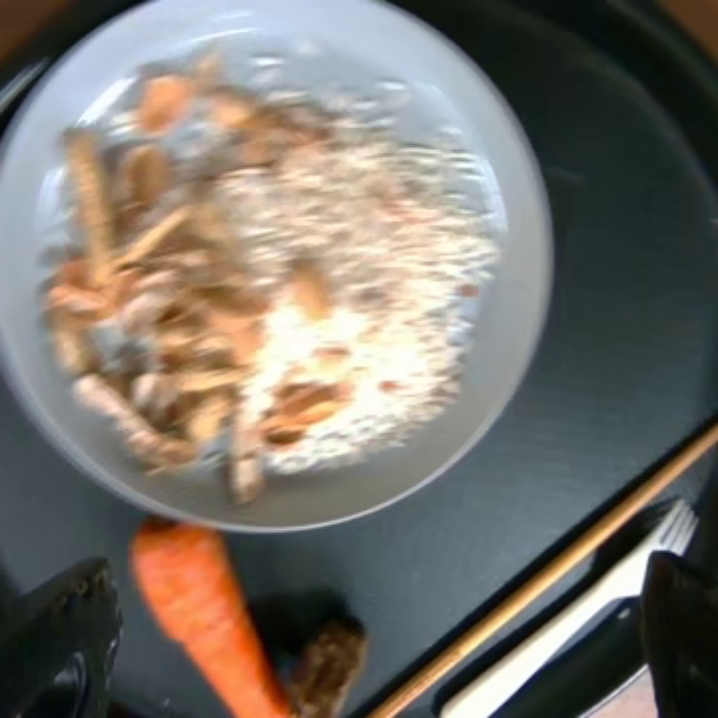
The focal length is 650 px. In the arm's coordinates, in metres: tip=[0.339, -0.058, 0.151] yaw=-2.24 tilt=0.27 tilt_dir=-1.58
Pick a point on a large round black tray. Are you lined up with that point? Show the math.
Large round black tray: pixel (673, 340)
Spot straight below the gripper: (299, 345)
Offset right in the image ~ 0.163 m
Offset up in the image ~ -0.013 m
Image right, in the arm's axes = (cos(yaw), sin(yaw)) = (cos(-2.24), sin(-2.24)) = (-0.620, -0.784)
Image up, in the arm's axes = (-sin(yaw), cos(yaw)) = (0.784, -0.620)
Move = offset right * image right + offset up * image up = 0.163 * (-0.620, -0.784) + (-0.013) * (0.784, -0.620) = (-0.111, -0.120) m
Target = tip + move = (0.339, -0.058) + (-0.111, -0.120) = (0.228, -0.178) m
Length of the move = sqrt((-0.111)**2 + (-0.120)**2) = 0.163 m
Lined up (within 0.02 m)? 0.163 >= 0.02, so no
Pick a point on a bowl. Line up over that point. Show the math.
Bowl: pixel (354, 46)
Spot straight below the gripper: (299, 345)
Offset right in the image ~ 0.020 m
Offset up in the image ~ 0.095 m
Image right, in the arm's axes = (cos(yaw), sin(yaw)) = (cos(-2.24), sin(-2.24)) = (-0.620, -0.784)
Image up, in the arm's axes = (-sin(yaw), cos(yaw)) = (0.784, -0.620)
Move = offset right * image right + offset up * image up = 0.020 * (-0.620, -0.784) + 0.095 * (0.784, -0.620) = (0.062, -0.075) m
Target = tip + move = (0.339, -0.058) + (0.062, -0.075) = (0.401, -0.133) m
Length of the move = sqrt(0.062**2 + (-0.075)**2) = 0.097 m
Lined up before the move (within 0.02 m)? 0.097 >= 0.02, so no
